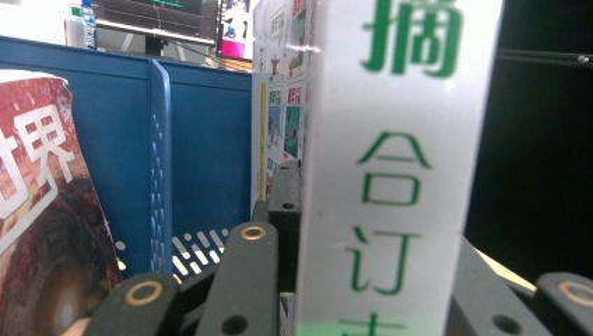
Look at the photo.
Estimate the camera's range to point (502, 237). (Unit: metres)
1.225 m

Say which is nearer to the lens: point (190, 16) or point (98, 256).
Point (98, 256)

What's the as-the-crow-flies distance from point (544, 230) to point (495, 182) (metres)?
0.240 m

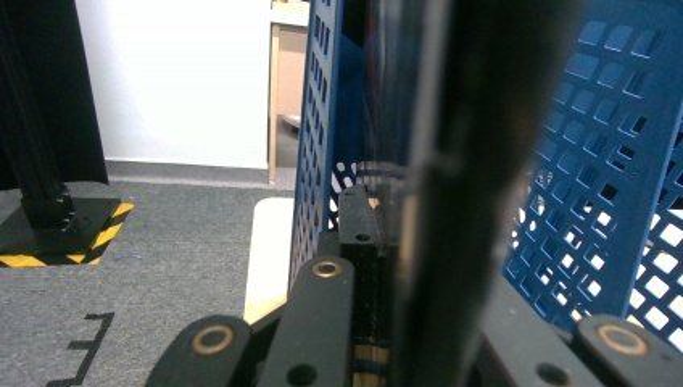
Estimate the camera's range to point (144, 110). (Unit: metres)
1.365 m

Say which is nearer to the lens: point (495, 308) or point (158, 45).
Point (495, 308)

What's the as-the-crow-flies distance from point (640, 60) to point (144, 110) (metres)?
1.529 m

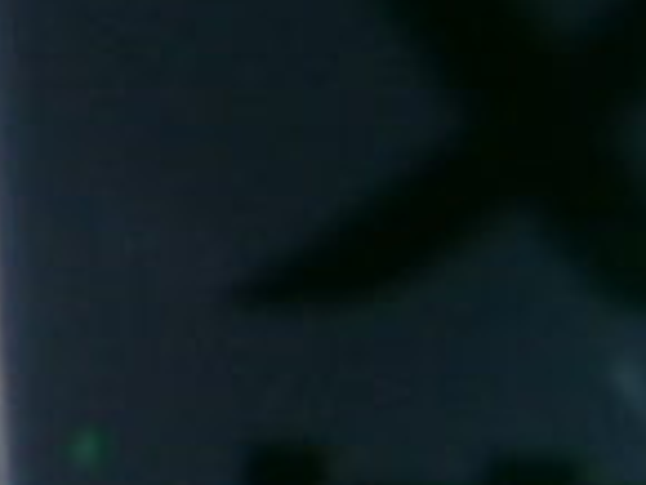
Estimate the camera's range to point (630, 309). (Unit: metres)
0.048 m

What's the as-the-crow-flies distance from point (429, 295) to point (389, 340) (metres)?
0.003 m

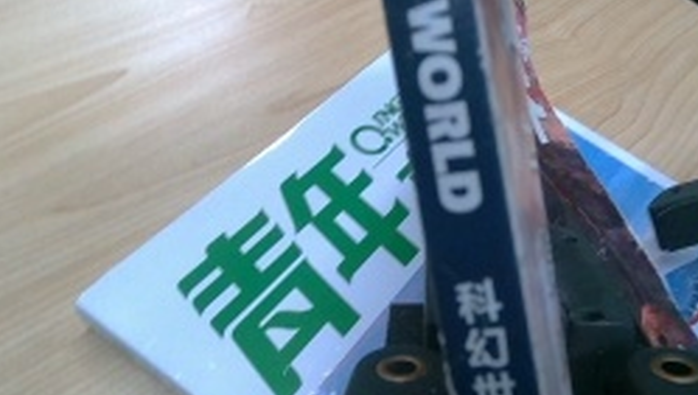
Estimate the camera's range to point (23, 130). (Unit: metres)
0.249 m

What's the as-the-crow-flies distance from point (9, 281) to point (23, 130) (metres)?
0.067 m

